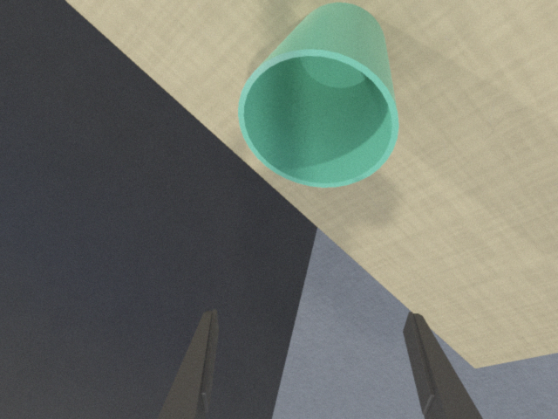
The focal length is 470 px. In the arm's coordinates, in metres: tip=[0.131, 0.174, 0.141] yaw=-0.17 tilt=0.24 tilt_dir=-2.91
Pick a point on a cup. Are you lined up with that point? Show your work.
Cup: pixel (323, 100)
Going straight down, the gripper lands at: (373, 28)
Error right in the image ≈ -0.022 m
Error up in the image ≈ -0.041 m
Image right, in the arm's axes = (cos(yaw), sin(yaw)) = (cos(-0.17), sin(-0.17)) = (0.986, -0.169)
Image up, in the arm's axes = (-sin(yaw), cos(yaw)) = (0.169, 0.986)
Move = error right × image right + error up × image up = -0.022 × (0.986, -0.169) + (-0.041) × (0.169, 0.986) = (-0.029, -0.037) m
Target = tip + move = (0.131, 0.174) + (-0.029, -0.037) = (0.102, 0.137) m
Distance to move = √((-0.029)² + (-0.037)²) = 0.047 m
Lined up (within 0.02 m)? 0.047 ≥ 0.02, so no
